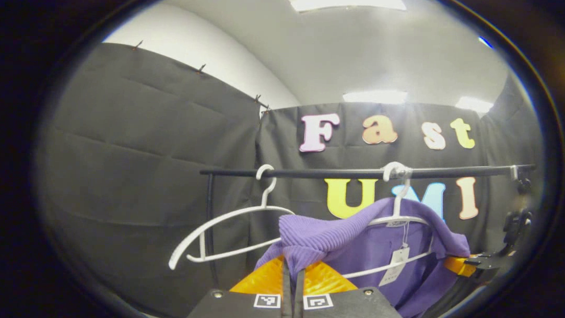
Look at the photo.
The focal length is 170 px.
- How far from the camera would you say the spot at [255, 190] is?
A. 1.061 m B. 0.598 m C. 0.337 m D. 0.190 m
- A. 1.061 m
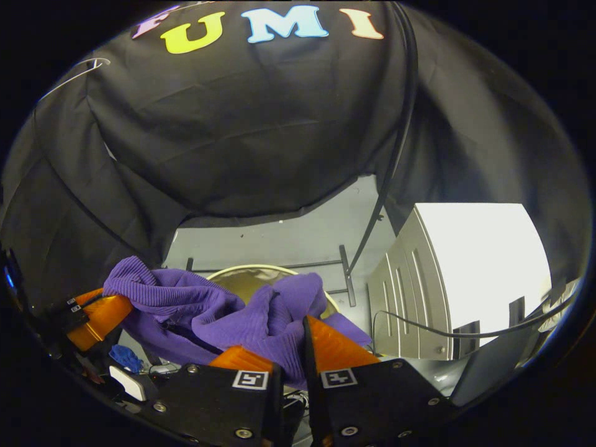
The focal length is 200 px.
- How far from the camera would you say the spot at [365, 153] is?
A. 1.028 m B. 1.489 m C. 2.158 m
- A. 1.028 m
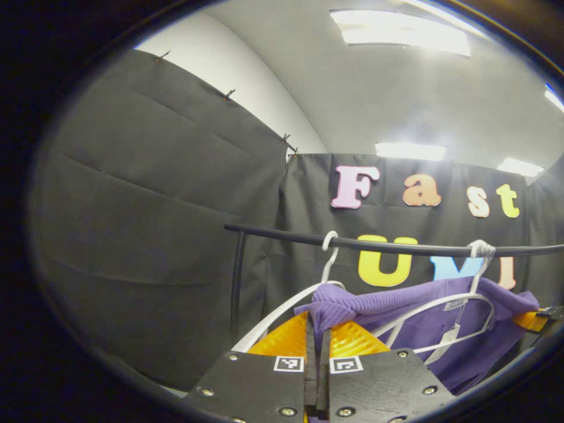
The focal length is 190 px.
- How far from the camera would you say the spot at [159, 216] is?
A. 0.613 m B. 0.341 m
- A. 0.613 m
